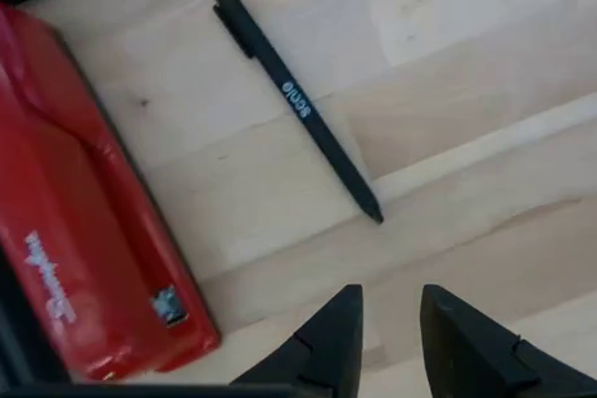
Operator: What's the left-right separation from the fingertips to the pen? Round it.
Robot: left: 4 cm
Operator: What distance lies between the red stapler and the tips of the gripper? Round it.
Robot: roughly 14 cm
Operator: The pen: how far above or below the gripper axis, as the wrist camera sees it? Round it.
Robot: up: 4 cm
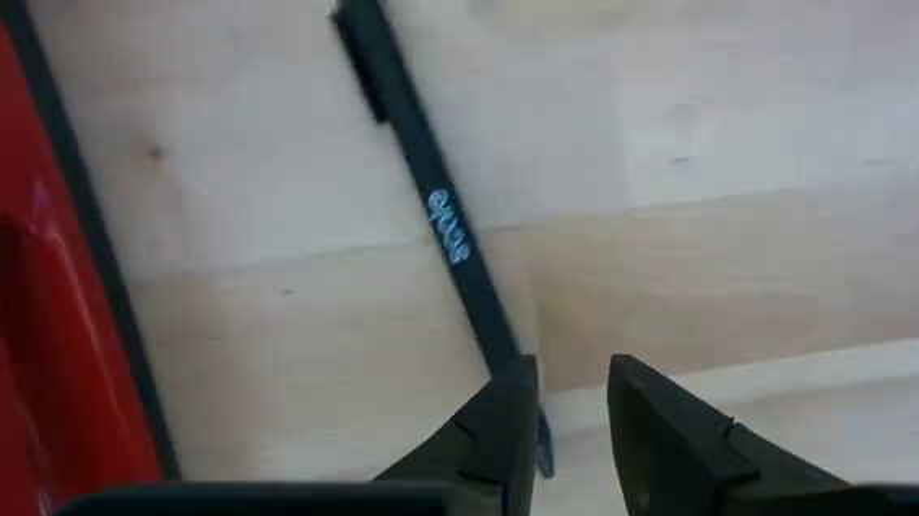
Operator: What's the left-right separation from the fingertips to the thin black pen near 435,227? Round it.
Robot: left: 3 cm
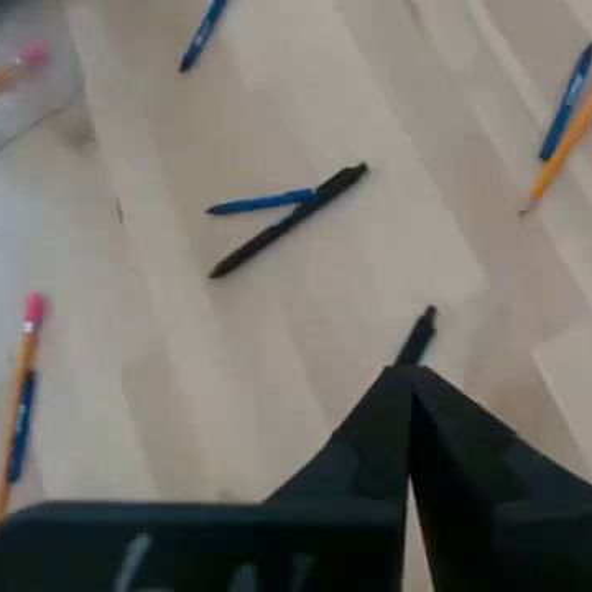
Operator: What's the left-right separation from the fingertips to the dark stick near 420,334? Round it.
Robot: right: 3 cm
